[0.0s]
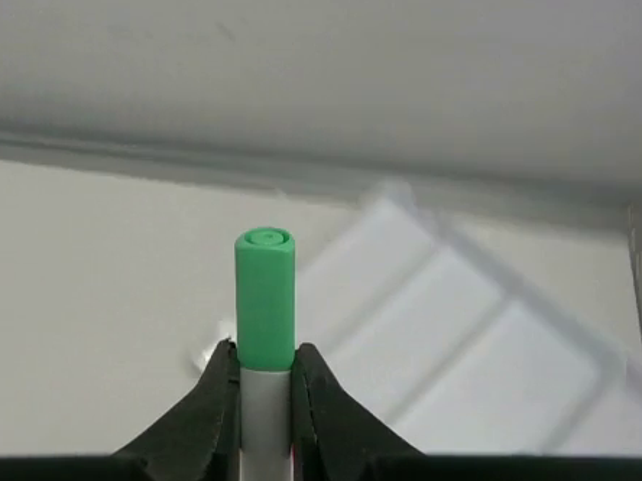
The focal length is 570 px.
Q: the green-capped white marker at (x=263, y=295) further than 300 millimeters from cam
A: No
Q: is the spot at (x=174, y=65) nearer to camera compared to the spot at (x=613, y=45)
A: No
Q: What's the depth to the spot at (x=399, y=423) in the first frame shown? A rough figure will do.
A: 482 millimeters from the camera.
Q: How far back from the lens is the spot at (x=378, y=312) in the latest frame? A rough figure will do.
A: Estimated at 538 millimeters.
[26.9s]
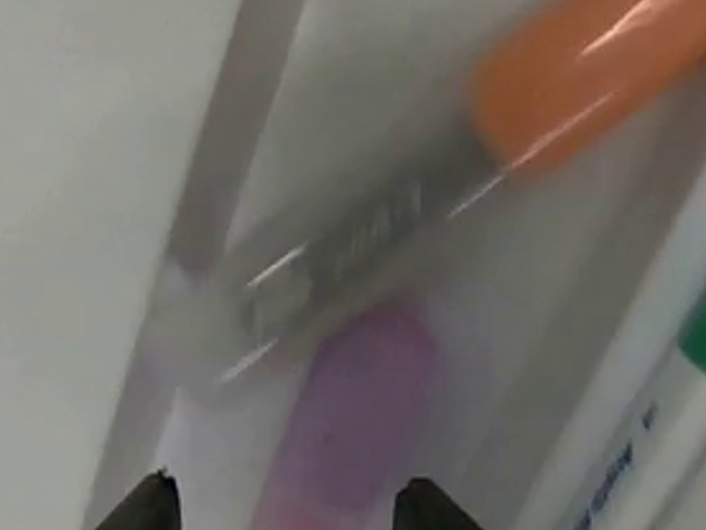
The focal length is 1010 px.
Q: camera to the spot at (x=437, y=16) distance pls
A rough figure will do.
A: Roughly 190 millimeters from the viewpoint.
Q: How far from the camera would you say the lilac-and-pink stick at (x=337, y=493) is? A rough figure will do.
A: Approximately 218 millimeters.
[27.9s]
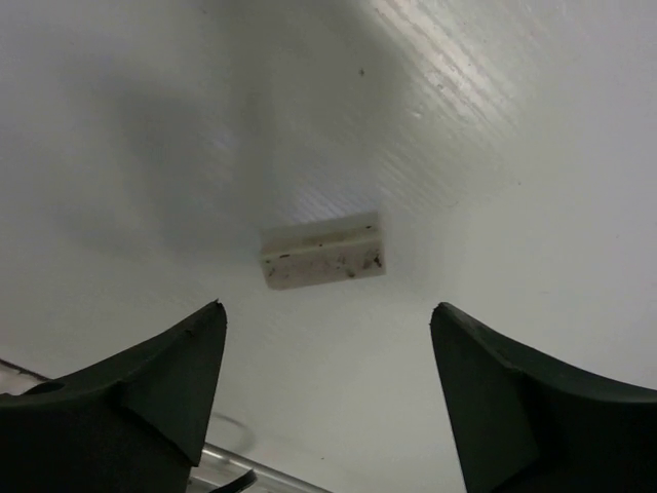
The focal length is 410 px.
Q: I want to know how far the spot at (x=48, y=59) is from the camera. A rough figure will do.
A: Roughly 137 millimeters from the viewpoint.
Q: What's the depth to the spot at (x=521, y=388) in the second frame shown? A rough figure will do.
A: The spot at (x=521, y=388) in the second frame shown sits about 200 millimeters away.
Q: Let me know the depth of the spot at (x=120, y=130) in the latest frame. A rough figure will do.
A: Estimated at 151 millimeters.
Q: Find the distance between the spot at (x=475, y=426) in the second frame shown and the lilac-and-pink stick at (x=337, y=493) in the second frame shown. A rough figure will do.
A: Roughly 36 millimeters.
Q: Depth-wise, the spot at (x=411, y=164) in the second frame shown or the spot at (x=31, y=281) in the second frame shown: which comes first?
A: Closer: the spot at (x=411, y=164) in the second frame shown
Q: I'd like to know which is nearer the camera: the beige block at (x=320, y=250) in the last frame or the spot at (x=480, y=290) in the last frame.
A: The beige block at (x=320, y=250) in the last frame is the nearer one.
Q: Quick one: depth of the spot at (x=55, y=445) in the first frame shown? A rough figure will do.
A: 454 millimeters.
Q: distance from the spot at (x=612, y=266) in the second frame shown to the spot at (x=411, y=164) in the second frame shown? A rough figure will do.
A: ~43 millimeters
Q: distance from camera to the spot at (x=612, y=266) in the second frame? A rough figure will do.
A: Depth: 190 millimeters.
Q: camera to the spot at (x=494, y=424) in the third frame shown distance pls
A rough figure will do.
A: Close to 93 millimeters.
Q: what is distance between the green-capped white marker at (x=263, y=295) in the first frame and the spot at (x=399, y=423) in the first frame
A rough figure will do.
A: About 399 millimeters apart.
